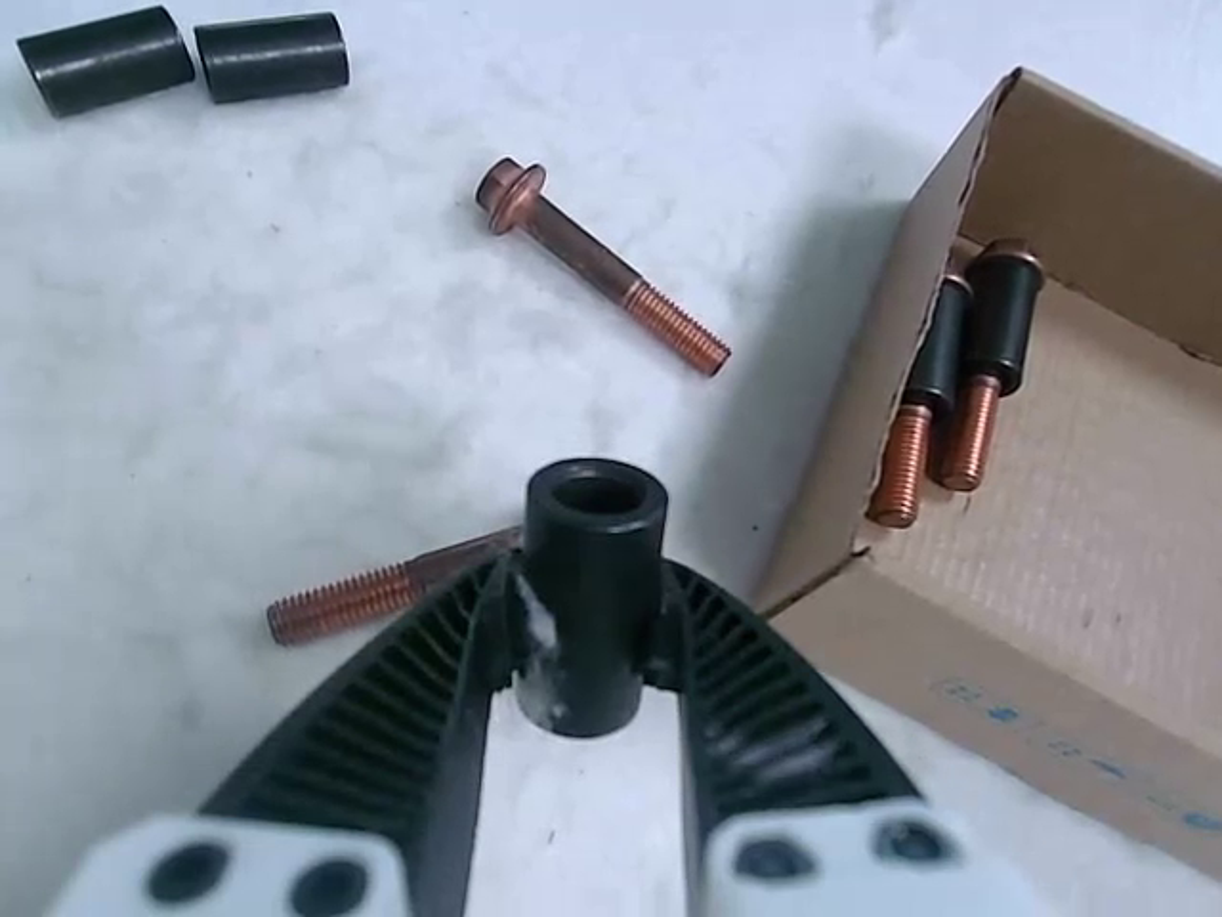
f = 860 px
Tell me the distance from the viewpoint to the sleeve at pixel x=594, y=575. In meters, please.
It's about 0.116 meters away.
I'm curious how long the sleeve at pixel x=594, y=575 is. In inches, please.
I'd put the sleeve at pixel x=594, y=575 at 1.7 inches.
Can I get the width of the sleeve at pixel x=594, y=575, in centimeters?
Probably around 2.1 centimeters.
